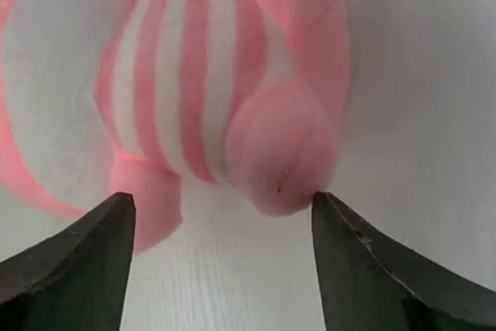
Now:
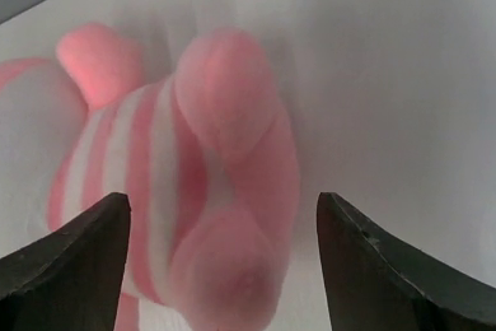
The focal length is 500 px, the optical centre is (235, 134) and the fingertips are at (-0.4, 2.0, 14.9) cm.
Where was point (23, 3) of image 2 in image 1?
out of view
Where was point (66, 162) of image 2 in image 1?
[116, 39]
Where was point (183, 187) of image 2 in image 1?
[242, 54]
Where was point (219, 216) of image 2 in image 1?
[279, 83]
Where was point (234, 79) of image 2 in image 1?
out of view
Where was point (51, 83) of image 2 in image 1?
out of view
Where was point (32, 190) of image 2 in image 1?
[81, 64]
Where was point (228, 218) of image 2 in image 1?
[288, 85]
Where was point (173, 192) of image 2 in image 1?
[232, 59]
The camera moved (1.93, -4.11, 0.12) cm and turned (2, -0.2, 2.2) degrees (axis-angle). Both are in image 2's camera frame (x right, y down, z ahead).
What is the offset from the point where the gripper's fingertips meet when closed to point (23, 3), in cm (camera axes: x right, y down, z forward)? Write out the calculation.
Same point in image 1: out of view, so can't triangulate
Depth by eye ≈ 29.4 cm
Right of the camera ≈ -12.6 cm
Down from the camera ≈ -7.8 cm
Offset = (right, down, depth) - fingertips = (-12.6, -7.8, 29.4) - (-0.4, 2.0, 14.9) = (-12.2, -9.8, 14.5) cm
Would closing now pinch that exact spot? no
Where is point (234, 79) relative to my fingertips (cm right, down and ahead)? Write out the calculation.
Same point in image 1: out of view, so can't triangulate
Depth by eye ≈ 15.4 cm
Right of the camera = (x - centre x) × depth / focal length = (234 - 235) × 15.4 / 500 = 0.0 cm
Down from the camera = (y - centre y) × depth / focal length = (79 - 134) × 15.4 / 500 = -1.7 cm
Offset = (right, down, depth) - fingertips = (0.0, -1.7, 15.4) - (-0.4, 2.0, 14.9) = (0.4, -3.7, 0.5) cm
Would closing now pinch that exact spot? no
